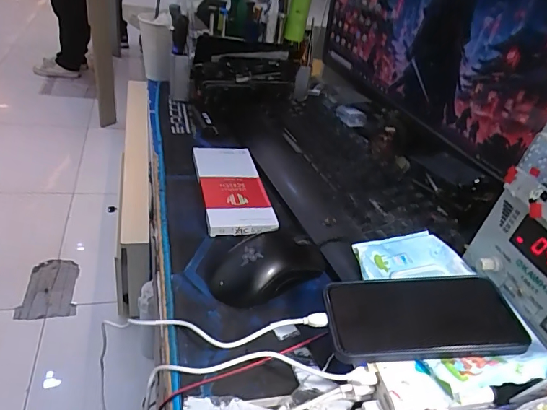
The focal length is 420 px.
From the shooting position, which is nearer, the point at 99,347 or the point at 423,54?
the point at 423,54

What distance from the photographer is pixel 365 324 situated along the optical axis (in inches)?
13.85

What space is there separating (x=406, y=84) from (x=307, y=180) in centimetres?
25.8

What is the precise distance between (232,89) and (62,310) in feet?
3.31

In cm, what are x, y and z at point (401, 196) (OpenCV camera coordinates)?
(17.0, -1.1, 56.1)

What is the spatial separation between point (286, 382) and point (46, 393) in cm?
119.7

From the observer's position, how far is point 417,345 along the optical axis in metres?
0.34

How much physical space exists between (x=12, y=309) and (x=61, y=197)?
2.261ft

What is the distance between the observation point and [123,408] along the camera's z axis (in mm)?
1183

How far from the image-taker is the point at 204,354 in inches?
14.07

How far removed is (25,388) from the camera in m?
1.25

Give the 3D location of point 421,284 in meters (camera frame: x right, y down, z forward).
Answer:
(0.137, 0.074, 0.392)

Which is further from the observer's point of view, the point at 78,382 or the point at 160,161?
the point at 78,382

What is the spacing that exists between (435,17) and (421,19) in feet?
0.12

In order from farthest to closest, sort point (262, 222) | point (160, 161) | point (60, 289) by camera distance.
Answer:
point (60, 289), point (160, 161), point (262, 222)

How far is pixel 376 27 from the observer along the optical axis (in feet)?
2.48

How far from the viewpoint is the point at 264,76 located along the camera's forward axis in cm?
75.6

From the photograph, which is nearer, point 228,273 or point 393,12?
point 228,273

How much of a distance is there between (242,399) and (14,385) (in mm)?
1242

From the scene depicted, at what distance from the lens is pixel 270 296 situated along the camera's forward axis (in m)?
0.42

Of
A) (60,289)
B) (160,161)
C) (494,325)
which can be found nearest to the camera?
(494,325)

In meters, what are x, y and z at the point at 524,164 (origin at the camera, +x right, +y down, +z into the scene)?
(0.221, -0.035, 0.371)

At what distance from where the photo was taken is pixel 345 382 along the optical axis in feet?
1.09
